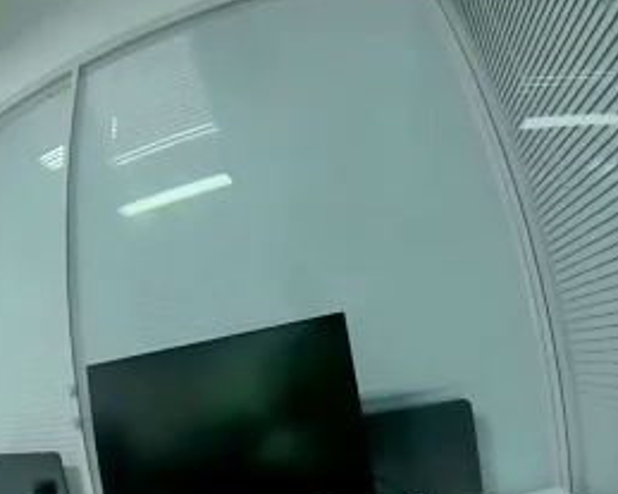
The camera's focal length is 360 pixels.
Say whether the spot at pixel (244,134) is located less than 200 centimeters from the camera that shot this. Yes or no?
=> yes
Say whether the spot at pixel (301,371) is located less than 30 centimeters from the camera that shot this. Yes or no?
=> no
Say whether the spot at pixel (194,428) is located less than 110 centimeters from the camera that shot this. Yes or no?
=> yes
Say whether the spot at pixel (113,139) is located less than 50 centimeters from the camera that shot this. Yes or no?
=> no
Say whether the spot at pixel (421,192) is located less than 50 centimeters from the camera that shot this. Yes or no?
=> no
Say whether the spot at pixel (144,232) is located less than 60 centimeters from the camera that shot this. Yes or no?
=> no
